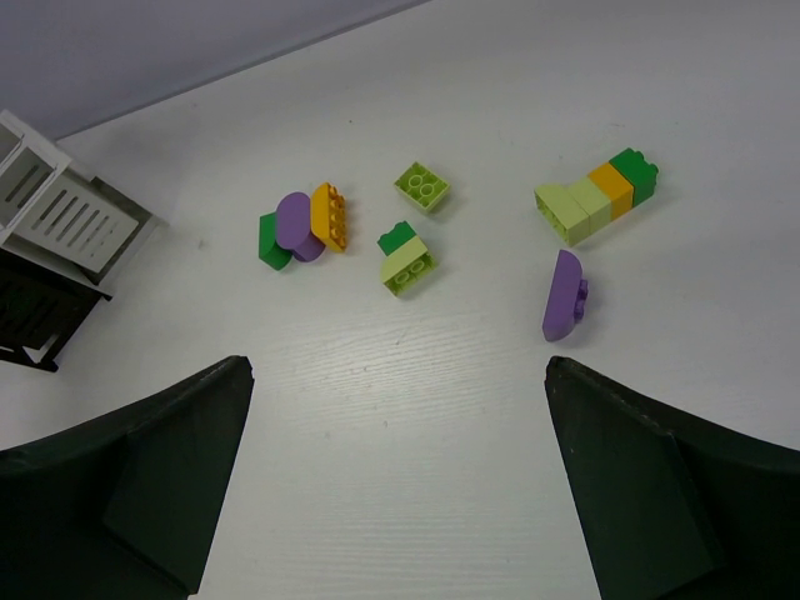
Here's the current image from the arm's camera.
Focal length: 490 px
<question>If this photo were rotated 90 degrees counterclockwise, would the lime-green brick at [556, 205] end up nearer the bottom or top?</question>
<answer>top</answer>
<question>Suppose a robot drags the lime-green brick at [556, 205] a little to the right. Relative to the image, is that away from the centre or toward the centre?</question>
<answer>away from the centre</answer>
